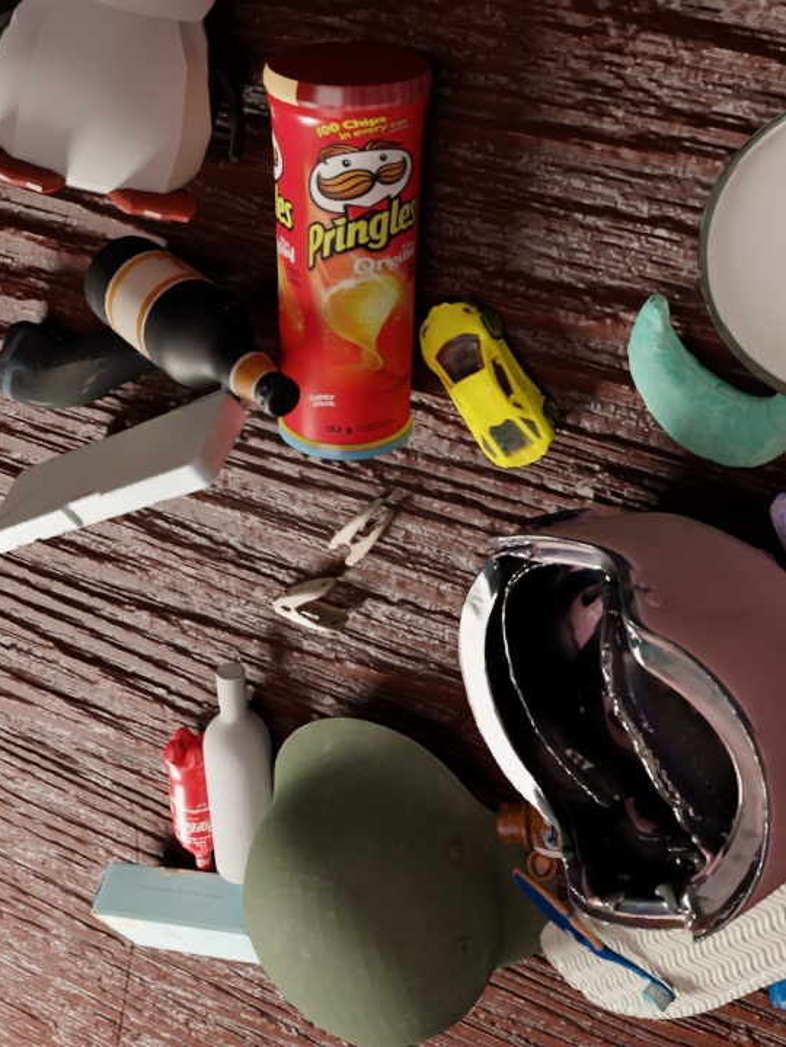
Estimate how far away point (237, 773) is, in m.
1.002
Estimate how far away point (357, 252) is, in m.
0.696
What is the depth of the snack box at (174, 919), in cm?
113.1
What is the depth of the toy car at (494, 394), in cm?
77.3
